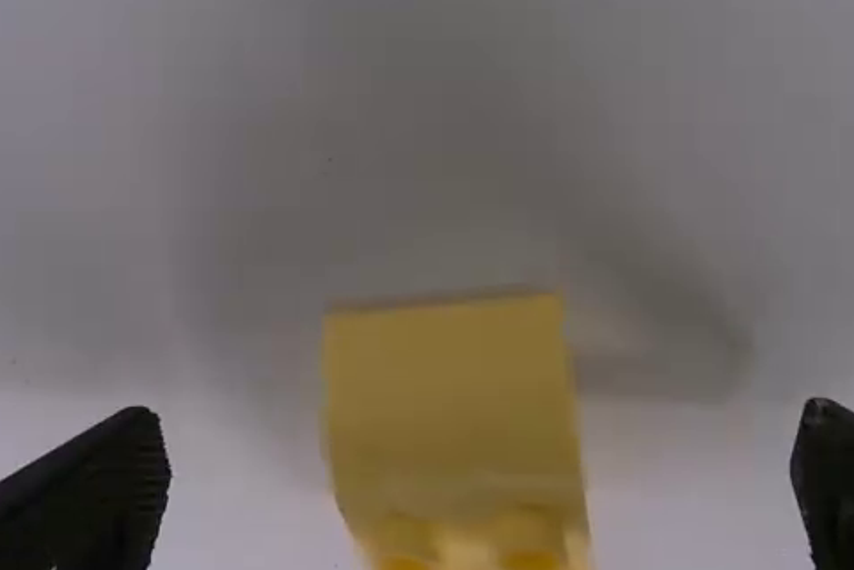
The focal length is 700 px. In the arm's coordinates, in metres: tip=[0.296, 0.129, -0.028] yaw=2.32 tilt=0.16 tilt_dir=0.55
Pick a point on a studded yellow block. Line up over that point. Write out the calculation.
Studded yellow block: at (457, 411)
Spot straight below the gripper: (477, 443)
Offset right in the picture ≈ -0.003 m
Offset up in the picture ≈ 0.011 m
Picture right, in the arm's axes = (cos(yaw), sin(yaw)) = (cos(2.32), sin(2.32)) = (-0.681, 0.732)
Picture up, in the arm's axes = (-sin(yaw), cos(yaw)) = (-0.732, -0.681)
Move = offset right · picture right + offset up · picture up = -0.003 · (-0.681, 0.732) + 0.011 · (-0.732, -0.681) = (-0.006, -0.010) m
Goal = tip + move = (0.296, 0.129) + (-0.006, -0.010) = (0.290, 0.119) m
Distance to move = √((-0.006)² + (-0.010)²) = 0.012 m
Lined up before the move (within 0.02 m)? 0.012 < 0.02, so yes
